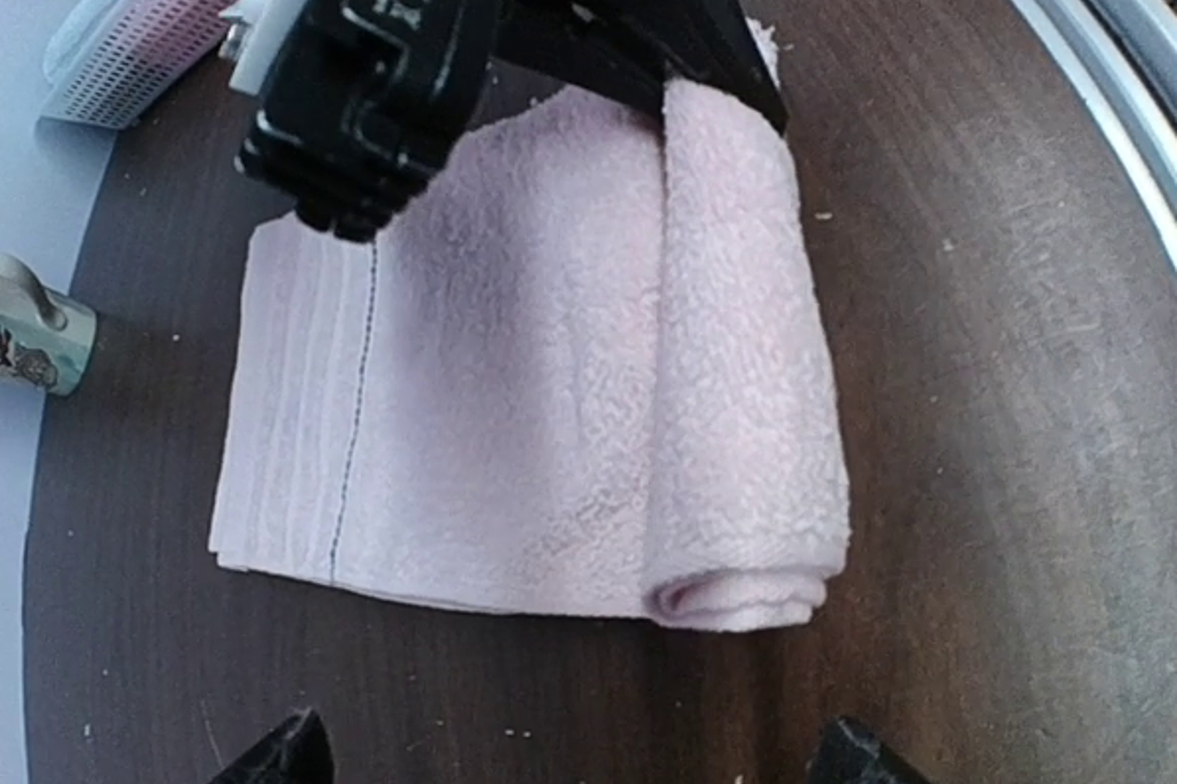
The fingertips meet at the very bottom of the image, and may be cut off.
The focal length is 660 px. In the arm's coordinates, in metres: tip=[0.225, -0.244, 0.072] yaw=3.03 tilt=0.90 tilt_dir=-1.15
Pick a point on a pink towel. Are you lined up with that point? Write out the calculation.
Pink towel: at (549, 402)
Spot straight below the gripper: (712, 713)
Error right in the image ≈ -0.037 m
Error up in the image ≈ 0.079 m
Image right, in the arm's axes = (cos(yaw), sin(yaw)) = (cos(3.03), sin(3.03)) = (-0.994, 0.111)
Image up, in the arm's axes = (-sin(yaw), cos(yaw)) = (-0.111, -0.994)
Move = error right · image right + error up · image up = -0.037 · (-0.994, 0.111) + 0.079 · (-0.111, -0.994) = (0.028, -0.083) m
Goal = tip + move = (0.225, -0.244) + (0.028, -0.083) = (0.253, -0.327) m
Length of the move = √(0.028² + (-0.083)²) = 0.088 m
Lined up (within 0.02 m)? 0.088 ≥ 0.02, so no
